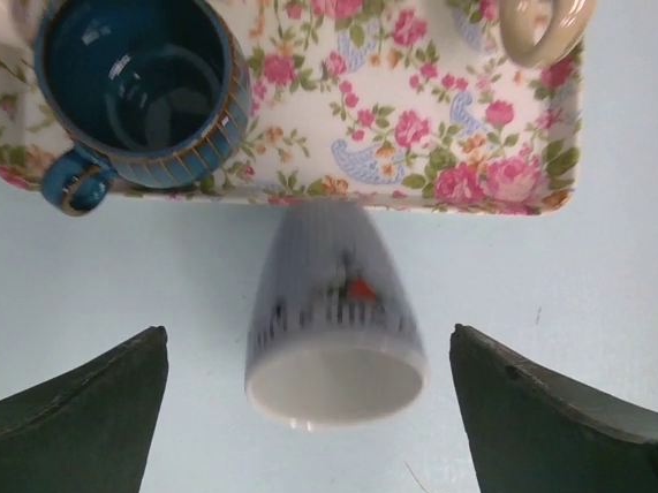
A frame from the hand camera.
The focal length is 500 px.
Question: If the gripper must move toward the blue patterned mug, should it shift right or left in the camera image?
Answer: left

Question: Sweeping a ruler's edge top-to-bottom across the picture, which object does it meet first, the handle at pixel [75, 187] or the blue patterned mug?
Answer: the blue patterned mug

Question: If I flick the blue patterned mug sideways toward whichever left-or-right border of the image is closest, does it go right or left?
Answer: left

Question: Would you disagree or agree that, from the camera's view, the handle is not on the gripper's right?
Answer: agree

